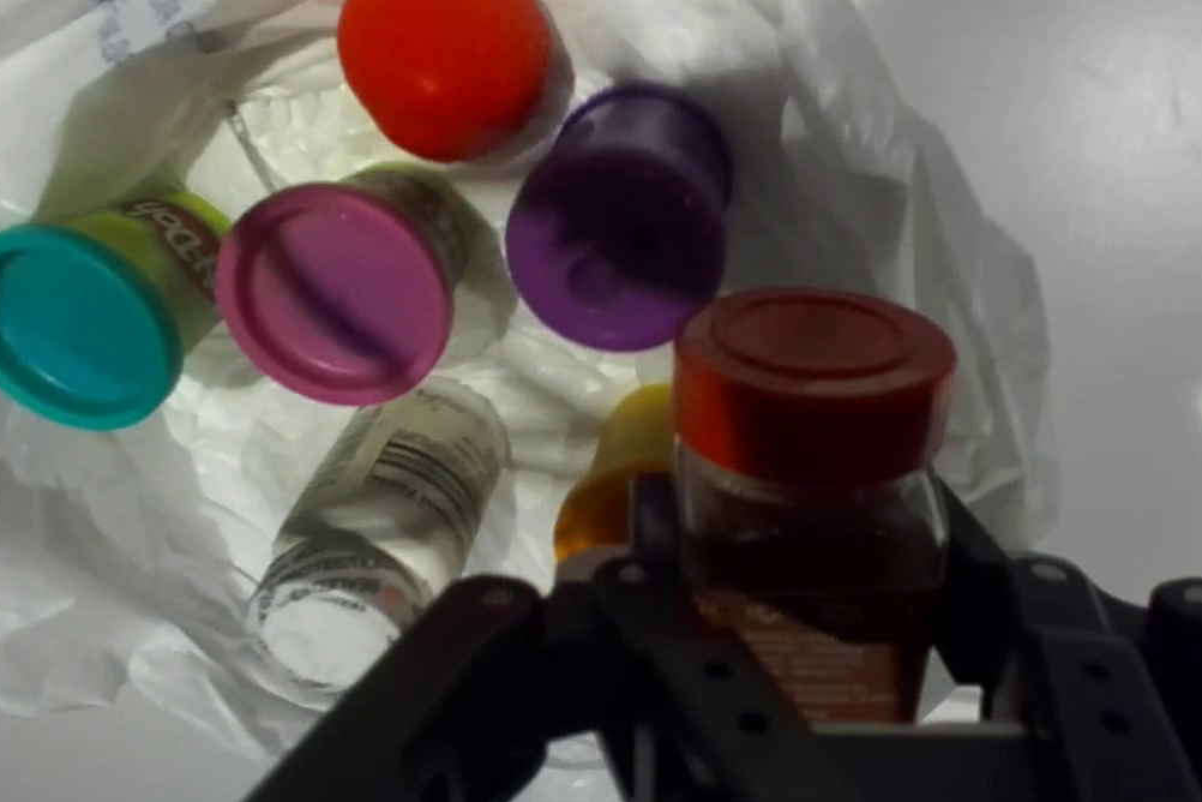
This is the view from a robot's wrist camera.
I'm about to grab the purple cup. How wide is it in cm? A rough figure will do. 4
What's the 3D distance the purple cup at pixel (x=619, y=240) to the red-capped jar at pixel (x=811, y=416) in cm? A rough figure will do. 7
